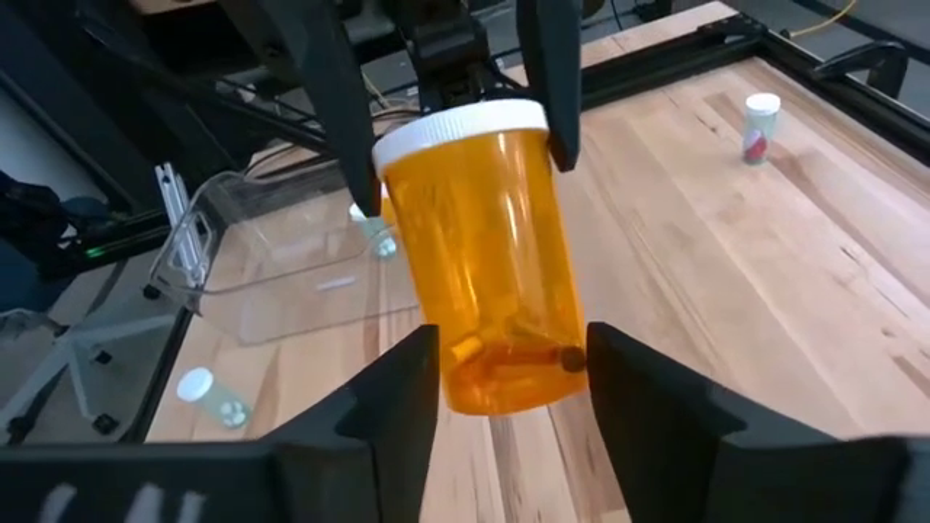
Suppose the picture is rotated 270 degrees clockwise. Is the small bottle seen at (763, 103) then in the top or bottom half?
top
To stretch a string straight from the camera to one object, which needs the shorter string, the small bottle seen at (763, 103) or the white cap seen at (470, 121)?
the white cap
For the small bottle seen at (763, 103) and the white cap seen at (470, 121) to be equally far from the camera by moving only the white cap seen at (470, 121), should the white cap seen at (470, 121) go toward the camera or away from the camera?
away from the camera
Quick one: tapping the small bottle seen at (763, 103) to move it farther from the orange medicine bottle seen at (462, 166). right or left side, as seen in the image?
left
